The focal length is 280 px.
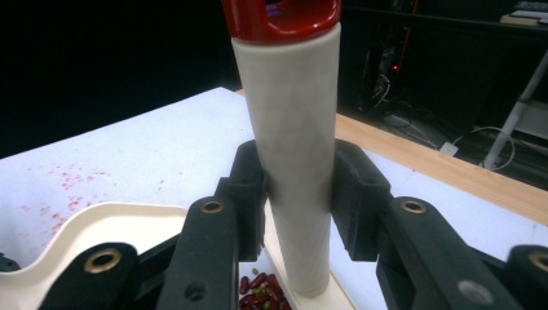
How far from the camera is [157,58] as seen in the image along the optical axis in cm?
107.4

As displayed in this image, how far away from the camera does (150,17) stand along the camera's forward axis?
1.004 metres

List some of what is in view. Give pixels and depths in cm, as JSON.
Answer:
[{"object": "brush handle", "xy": [294, 116], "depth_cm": 7.2}]

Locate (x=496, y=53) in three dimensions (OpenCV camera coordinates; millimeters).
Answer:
(1026, -468, 1274)

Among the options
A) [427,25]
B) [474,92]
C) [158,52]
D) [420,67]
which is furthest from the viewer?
[420,67]

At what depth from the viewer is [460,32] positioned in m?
0.853

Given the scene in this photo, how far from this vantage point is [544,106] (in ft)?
3.878

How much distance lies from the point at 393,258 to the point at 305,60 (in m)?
0.054

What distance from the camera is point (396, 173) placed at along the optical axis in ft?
1.116

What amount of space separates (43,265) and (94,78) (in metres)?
0.891

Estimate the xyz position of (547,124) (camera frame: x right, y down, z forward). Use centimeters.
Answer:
(118.2, -13.4, 120.2)

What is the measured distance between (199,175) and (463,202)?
0.298 metres

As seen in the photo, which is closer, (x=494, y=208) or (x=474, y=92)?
(x=494, y=208)

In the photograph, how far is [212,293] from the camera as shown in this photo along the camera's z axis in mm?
47

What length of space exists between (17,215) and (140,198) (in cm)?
12.0

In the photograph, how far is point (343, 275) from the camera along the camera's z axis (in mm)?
231

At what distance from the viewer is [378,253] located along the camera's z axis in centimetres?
7.9

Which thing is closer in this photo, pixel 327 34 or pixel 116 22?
pixel 327 34
